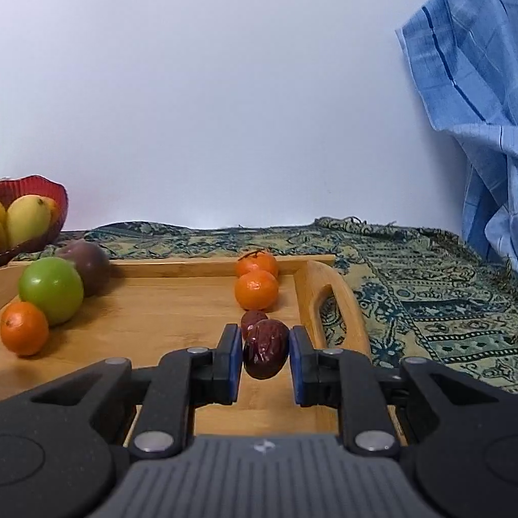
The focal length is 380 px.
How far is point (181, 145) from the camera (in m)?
0.703
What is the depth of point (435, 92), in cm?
60.4
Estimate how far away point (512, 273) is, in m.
0.419
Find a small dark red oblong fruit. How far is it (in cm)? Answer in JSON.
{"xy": [263, 352], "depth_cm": 13.1}
